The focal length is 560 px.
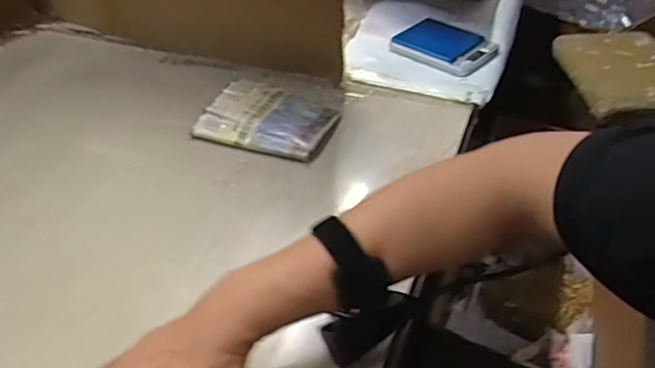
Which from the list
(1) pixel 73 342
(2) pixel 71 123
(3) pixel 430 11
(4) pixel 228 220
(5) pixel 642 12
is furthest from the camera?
(5) pixel 642 12

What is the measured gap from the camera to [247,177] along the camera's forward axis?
59.2cm

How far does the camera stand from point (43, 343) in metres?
0.443

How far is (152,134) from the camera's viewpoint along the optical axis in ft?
2.165

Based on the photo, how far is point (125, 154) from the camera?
0.637 meters

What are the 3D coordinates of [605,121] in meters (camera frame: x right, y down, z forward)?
(0.584, -0.131, 1.170)

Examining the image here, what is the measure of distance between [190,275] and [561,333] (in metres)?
0.871

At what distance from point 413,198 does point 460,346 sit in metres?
0.488

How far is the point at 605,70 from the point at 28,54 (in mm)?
1147

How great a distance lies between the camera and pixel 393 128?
0.666 metres

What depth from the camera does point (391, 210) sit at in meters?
0.367

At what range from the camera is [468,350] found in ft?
2.566

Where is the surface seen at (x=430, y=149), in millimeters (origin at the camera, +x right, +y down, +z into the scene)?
(115, -39, 630)

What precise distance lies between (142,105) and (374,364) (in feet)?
1.512

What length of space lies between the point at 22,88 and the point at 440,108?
21.24 inches

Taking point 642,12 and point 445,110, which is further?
point 642,12

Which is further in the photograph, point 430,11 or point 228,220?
point 430,11

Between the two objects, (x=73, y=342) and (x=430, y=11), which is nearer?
(x=73, y=342)

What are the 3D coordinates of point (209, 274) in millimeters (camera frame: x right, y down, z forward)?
(-100, 77, 481)

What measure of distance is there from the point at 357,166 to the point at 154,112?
0.272 meters

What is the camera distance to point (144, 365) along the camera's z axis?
1.169 feet

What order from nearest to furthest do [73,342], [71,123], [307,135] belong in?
[73,342] < [307,135] < [71,123]

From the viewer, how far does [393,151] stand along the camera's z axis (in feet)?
2.045
